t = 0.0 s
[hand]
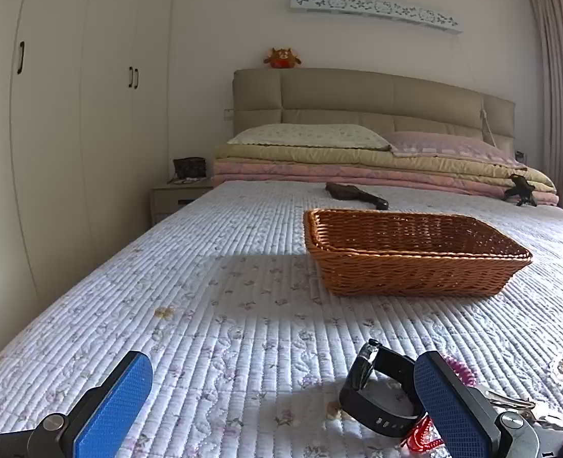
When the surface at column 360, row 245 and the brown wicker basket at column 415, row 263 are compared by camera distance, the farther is the surface at column 360, row 245.
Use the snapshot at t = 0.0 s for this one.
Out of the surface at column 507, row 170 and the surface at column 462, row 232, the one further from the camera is the surface at column 507, row 170.
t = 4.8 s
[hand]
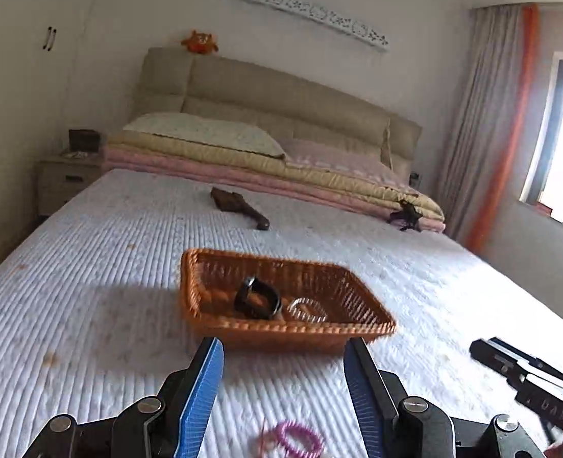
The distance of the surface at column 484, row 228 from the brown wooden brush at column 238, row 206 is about 185.0 cm.
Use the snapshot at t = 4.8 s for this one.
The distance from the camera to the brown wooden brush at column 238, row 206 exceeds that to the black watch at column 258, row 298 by 50.8 cm.
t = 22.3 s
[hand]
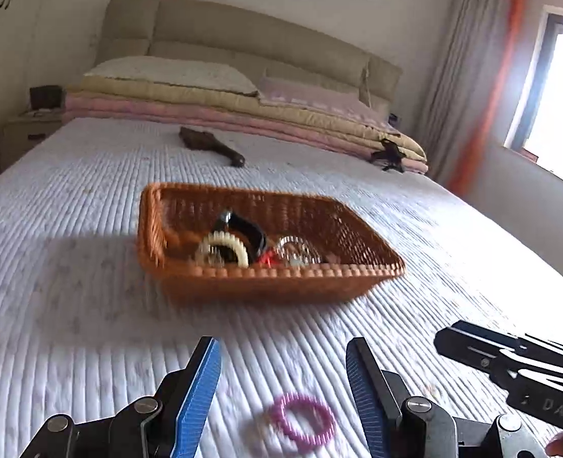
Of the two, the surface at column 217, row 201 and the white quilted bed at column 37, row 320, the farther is the surface at column 217, row 201.
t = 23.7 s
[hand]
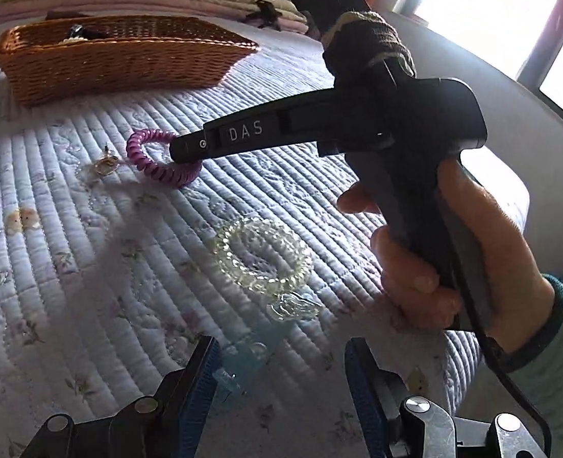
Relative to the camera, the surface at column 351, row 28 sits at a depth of 10.0 cm.
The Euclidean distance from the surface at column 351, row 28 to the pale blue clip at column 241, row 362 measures 13.9 cm.
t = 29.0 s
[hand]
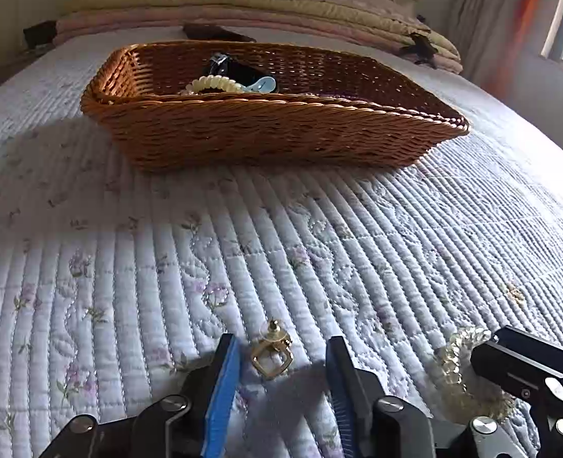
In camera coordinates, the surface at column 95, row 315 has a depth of 11.7 cm.
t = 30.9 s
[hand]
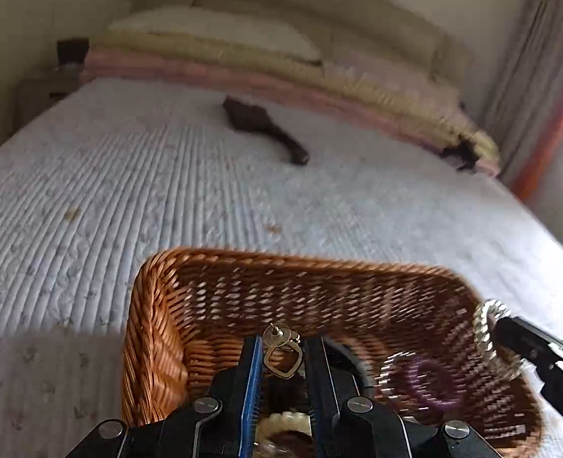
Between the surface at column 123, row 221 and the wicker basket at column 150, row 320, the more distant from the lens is the surface at column 123, row 221.
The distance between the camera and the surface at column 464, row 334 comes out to 24.4 cm.
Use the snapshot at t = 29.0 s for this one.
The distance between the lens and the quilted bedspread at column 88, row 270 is 13.4 cm.
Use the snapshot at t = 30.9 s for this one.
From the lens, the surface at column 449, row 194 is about 72.3 cm away.
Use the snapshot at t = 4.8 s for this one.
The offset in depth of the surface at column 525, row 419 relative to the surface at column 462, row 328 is -25.8 cm.
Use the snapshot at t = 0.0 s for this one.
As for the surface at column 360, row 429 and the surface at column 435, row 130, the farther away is the surface at column 435, row 130.
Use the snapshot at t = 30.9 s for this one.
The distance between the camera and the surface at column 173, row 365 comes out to 16.3 cm.
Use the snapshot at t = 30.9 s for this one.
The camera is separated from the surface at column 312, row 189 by 47.3 cm.
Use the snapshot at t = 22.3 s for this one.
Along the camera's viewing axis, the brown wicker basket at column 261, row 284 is 27.9 cm out.
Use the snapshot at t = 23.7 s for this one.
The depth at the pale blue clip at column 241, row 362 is 12.1 cm.
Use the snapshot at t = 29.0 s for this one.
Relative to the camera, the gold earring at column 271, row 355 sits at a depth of 12.0 cm.
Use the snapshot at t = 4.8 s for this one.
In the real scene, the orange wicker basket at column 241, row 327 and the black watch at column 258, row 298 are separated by 11.3 cm, point to point.
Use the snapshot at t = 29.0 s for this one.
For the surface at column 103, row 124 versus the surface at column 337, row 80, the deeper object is the surface at column 337, row 80.
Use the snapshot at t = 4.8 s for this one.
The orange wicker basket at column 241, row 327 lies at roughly 31.8 cm from the camera.
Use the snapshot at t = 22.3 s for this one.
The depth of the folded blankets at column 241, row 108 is 116.7 cm.
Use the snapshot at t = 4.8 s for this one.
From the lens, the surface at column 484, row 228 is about 191.1 cm away.
